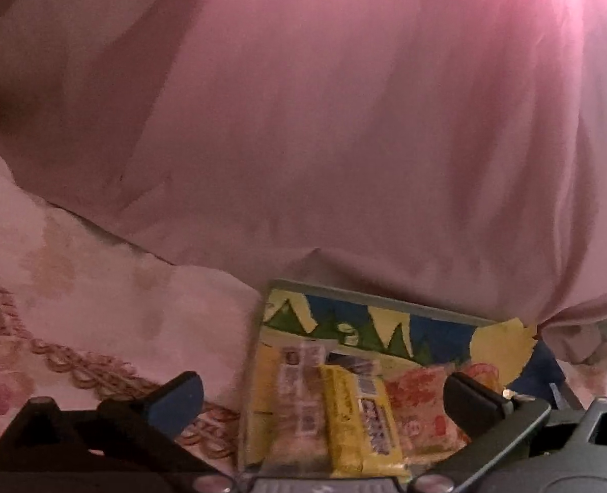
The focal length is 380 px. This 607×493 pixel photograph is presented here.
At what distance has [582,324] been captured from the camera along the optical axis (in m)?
0.458

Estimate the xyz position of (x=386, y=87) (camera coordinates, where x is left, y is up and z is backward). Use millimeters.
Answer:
(-122, 244, -530)

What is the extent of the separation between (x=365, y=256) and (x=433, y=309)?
129 millimetres

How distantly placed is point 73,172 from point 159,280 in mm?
392

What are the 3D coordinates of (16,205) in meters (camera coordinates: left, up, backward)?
(0.334, 0.057, -0.344)

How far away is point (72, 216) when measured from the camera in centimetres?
43.9

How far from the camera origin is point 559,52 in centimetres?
36.4

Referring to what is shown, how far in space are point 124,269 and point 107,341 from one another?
117 millimetres

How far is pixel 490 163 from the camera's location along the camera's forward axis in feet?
1.560

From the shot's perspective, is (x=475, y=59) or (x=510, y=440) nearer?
(x=510, y=440)

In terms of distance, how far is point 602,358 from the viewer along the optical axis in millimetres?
448

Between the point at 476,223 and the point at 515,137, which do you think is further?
the point at 476,223

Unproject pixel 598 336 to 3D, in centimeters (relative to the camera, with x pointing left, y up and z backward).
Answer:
(-50.2, -14.0, -48.7)

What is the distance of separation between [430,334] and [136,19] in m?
0.698

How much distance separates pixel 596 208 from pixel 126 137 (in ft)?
2.398

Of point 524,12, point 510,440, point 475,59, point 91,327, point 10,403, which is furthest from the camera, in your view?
point 475,59

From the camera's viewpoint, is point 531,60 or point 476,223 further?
point 476,223

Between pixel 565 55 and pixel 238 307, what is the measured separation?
51.1cm

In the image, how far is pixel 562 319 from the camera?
18.49 inches

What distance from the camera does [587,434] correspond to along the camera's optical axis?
6.1 cm

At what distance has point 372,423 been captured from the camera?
239 millimetres

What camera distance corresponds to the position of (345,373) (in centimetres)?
28.2

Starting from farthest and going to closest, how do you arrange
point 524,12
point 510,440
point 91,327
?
point 524,12
point 91,327
point 510,440
